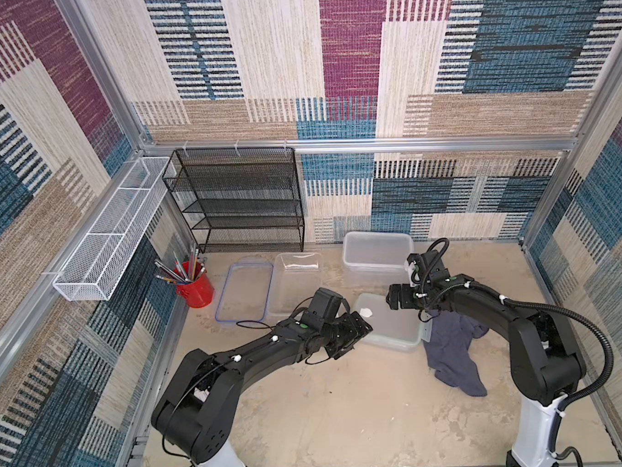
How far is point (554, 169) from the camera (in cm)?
104.8
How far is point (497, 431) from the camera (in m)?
0.835
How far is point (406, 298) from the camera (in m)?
0.887
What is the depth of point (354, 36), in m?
0.759
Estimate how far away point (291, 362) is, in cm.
63.5
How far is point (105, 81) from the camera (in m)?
0.800
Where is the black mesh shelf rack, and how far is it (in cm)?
(231, 199), 111.1 cm
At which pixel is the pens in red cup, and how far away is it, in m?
(179, 275), 1.022 m
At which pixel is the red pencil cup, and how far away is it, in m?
(197, 288), 1.021 m
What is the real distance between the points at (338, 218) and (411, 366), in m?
0.546
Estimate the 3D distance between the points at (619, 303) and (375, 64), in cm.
82.3
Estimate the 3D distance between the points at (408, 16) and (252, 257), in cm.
81.3
